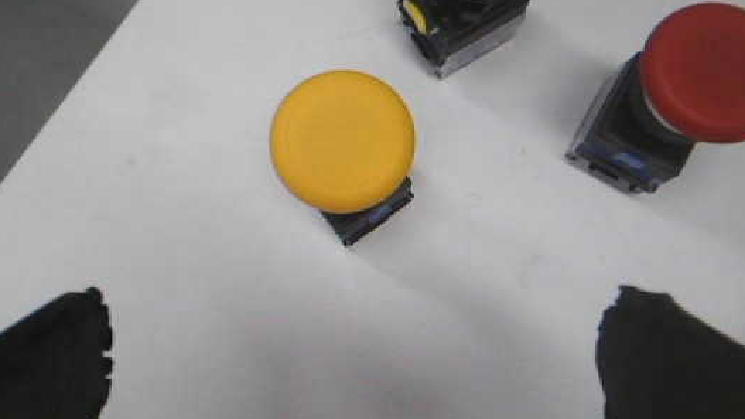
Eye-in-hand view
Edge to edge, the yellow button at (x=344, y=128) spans 0.037 metres.
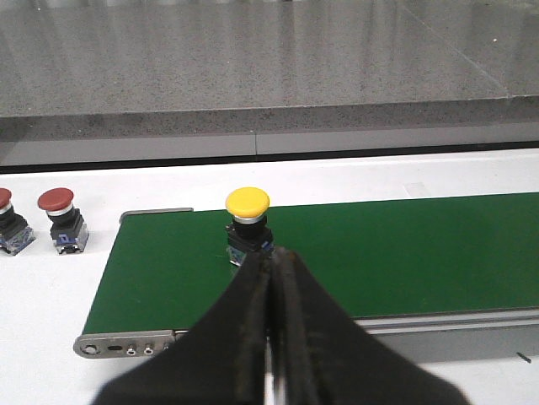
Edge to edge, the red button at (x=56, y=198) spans 0.038 metres.
